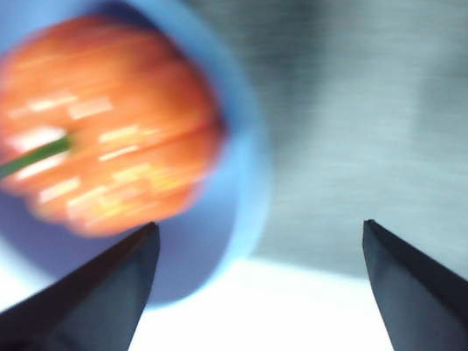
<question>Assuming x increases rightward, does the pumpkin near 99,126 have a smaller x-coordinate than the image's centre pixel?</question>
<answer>yes</answer>
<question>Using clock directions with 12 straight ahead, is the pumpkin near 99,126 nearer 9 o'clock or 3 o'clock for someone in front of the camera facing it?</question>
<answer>3 o'clock</answer>
